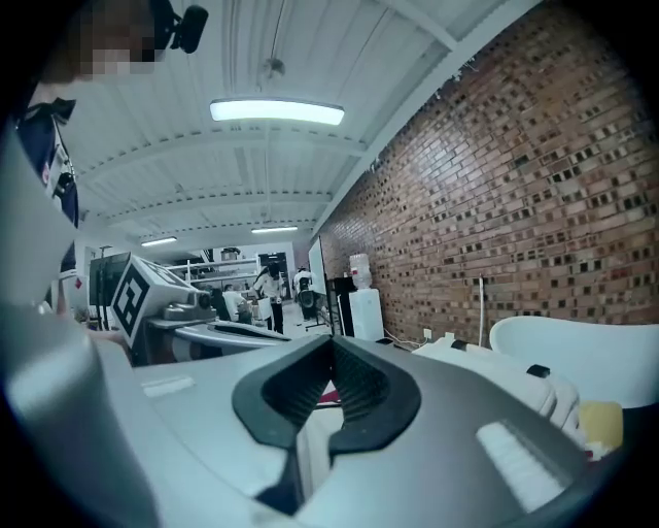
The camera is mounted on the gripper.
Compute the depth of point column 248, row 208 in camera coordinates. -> 127.3 in.
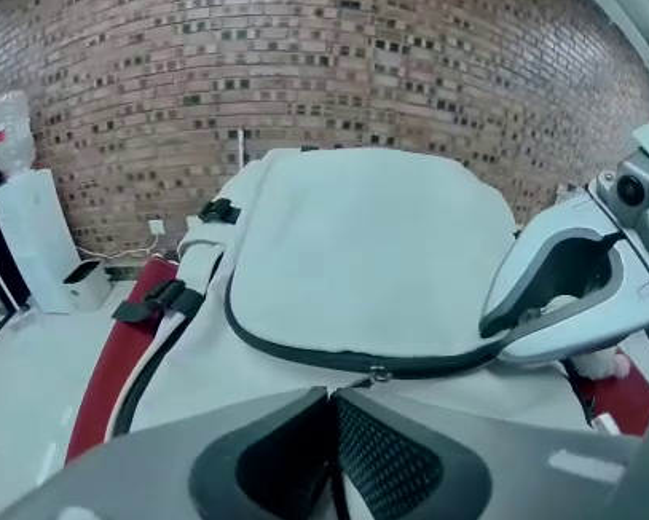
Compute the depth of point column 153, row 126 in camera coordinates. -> 39.4 in.
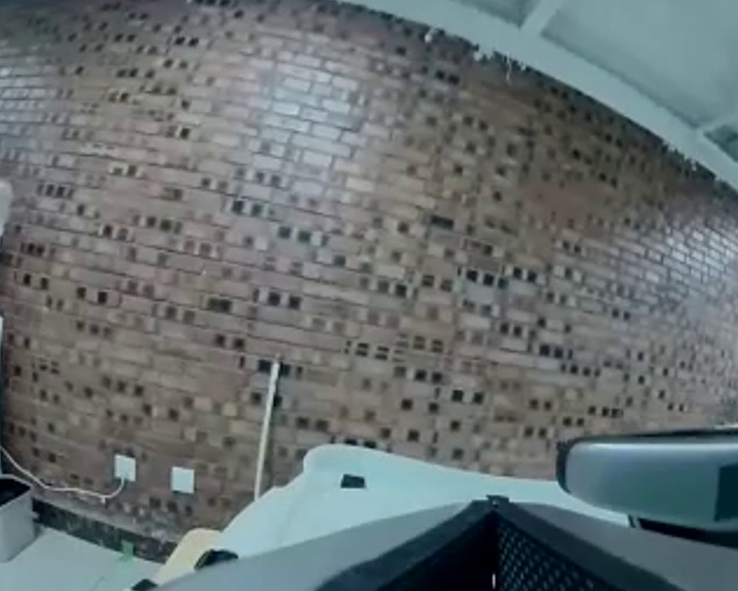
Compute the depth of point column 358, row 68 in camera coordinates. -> 55.6 in.
